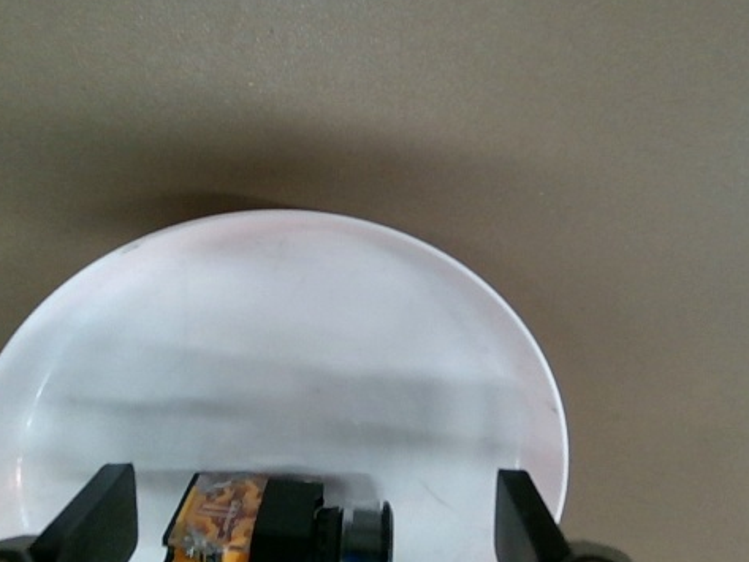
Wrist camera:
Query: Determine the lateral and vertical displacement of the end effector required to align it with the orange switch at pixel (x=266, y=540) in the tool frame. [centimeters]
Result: 1.7 left; 2.3 down
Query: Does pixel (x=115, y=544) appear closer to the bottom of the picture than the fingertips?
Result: yes
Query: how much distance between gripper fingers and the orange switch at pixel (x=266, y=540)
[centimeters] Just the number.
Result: 3.1
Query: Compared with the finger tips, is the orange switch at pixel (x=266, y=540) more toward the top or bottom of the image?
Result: bottom
